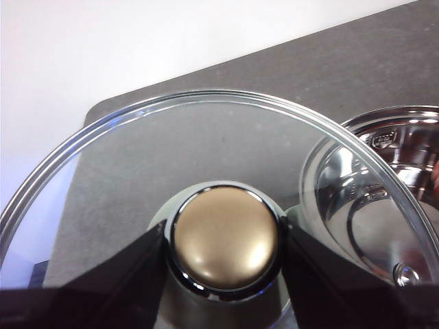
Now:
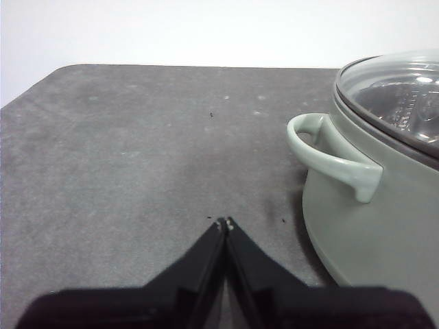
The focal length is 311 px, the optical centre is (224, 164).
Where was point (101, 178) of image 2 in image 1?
hidden
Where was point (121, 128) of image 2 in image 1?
[162, 177]
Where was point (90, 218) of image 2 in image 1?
hidden
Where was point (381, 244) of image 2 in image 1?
hidden
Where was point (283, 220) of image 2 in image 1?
hidden
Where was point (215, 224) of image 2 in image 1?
on the gripper
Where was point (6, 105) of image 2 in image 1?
[73, 176]
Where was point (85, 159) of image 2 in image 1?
[149, 217]
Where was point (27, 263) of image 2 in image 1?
hidden
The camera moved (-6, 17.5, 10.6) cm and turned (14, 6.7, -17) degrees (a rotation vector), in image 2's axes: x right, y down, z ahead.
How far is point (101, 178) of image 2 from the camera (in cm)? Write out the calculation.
In image 1: hidden, so can't triangulate
Depth ≈ 35.9 cm
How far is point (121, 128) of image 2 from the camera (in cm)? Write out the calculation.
In image 1: (162, 177)
Lens distortion: small
Corrected for the turn = (162, 177) rotated by (-14, -6.7, 17) degrees = (108, 230)
Parallax in y = 230 − 128 = 102 px
Pixels from centre = 230 − 164 = 66 px
Depth = (focal length × move down − pixels from centre × move ahead) ÷ parallax = (311 × 17.5 − 66 × 10.6) ÷ 102 = (5442.5 − 699.6) ÷ 102 = 4742.9 ÷ 102 = 46.5 cm
